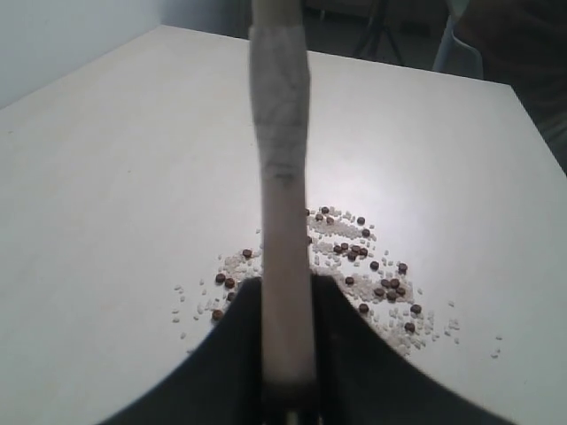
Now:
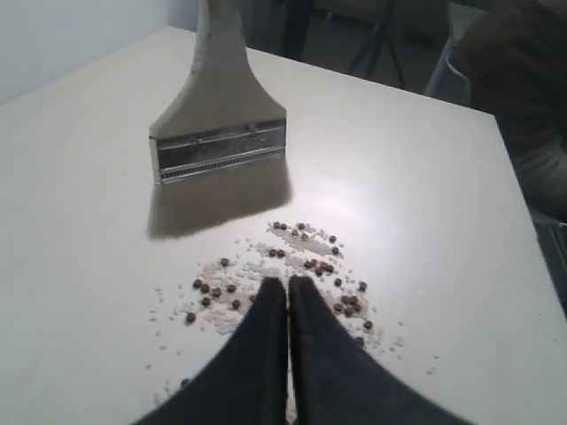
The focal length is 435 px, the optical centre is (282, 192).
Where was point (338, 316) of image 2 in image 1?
[381, 303]
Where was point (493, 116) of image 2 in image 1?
[509, 86]
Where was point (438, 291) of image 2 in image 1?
[487, 267]
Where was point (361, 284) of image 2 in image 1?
[401, 266]
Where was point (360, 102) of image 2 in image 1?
[369, 83]
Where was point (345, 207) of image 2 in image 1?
[371, 187]
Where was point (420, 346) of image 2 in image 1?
[477, 328]
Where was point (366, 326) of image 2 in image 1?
[414, 310]
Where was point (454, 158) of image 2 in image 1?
[478, 130]
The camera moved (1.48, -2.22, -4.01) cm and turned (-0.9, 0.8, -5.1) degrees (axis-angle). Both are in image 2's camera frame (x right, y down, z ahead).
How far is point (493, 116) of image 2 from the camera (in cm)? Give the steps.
Match in image 1: (509, 86)
Lens distortion: small
With the camera's turn undone = (509, 86) rotated by (0.9, -0.8, 5.1) degrees = (511, 100)
Shift in x = 511 - 493 = 18 px
Pixels from centre = 511 - 282 = 229 px
Depth = (focal length · move right - pixels from centre · move ahead) / shift = (435 · 1.48 - 229 · (-4.01)) / 18 = (643.8 - (-918.29)) / 18 = 1562.09 / 18 = 86.8 cm
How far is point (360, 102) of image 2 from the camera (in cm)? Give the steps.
Match in image 1: (369, 83)
Lens distortion: small
With the camera's turn undone = (369, 83) rotated by (0.9, -0.8, 5.1) degrees = (373, 84)
Shift in y = 84 - 102 = -18 px
Pixels from centre = 84 - 192 = -108 px
Depth = (focal length · move down - pixels from centre · move ahead) / shift = (435 · (-2.22) - (-108) · (-4.01)) / (-18) = (-965.7 - 433.08) / (-18) = -1398.78 / (-18) = 77.7 cm
